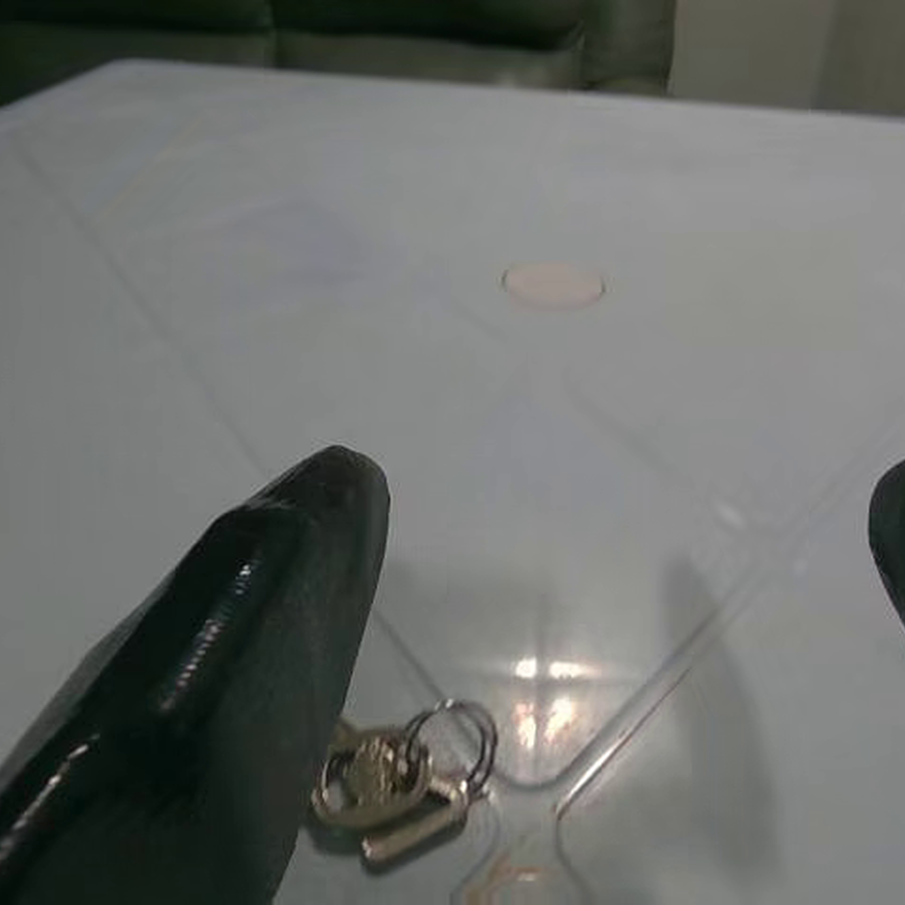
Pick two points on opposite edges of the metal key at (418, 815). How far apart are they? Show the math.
Actual span ≈ 2.2 cm
Edges: (362, 845), (467, 789)
Span in the image = √((467 - 362)² + (845 - 789)²) = 119 px
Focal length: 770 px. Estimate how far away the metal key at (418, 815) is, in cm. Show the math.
Distance from the camera = focal length · actual span / span in the image = 770 · 2.2 / 119 = 14.2 cm
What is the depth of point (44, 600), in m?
0.186
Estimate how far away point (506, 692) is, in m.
0.176
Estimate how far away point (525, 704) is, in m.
0.174
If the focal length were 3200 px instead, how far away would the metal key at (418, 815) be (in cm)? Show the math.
Distance from the camera = focal length · actual span / span in the image = 3200 · 2.2 / 119 = 59.2 cm
